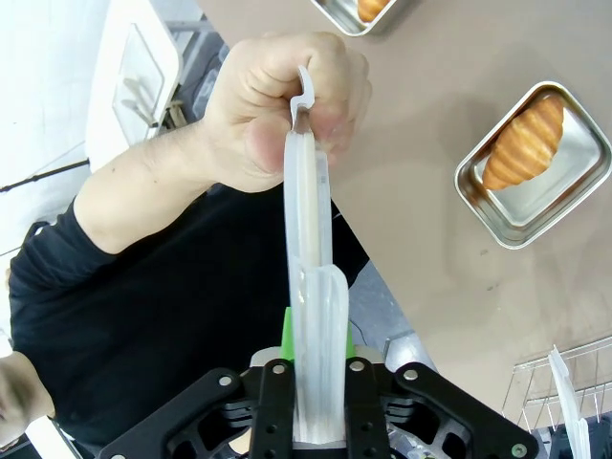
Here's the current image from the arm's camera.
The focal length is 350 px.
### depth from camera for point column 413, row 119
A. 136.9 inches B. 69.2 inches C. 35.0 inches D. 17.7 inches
D

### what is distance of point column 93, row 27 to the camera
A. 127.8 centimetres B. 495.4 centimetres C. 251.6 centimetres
A

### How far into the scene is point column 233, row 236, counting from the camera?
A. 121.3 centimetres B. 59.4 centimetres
B

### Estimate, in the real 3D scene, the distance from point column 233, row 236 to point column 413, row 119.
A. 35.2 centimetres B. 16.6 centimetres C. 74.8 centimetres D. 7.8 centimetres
A

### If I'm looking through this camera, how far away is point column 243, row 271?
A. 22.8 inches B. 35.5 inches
A

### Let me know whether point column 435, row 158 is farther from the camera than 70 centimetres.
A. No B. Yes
A

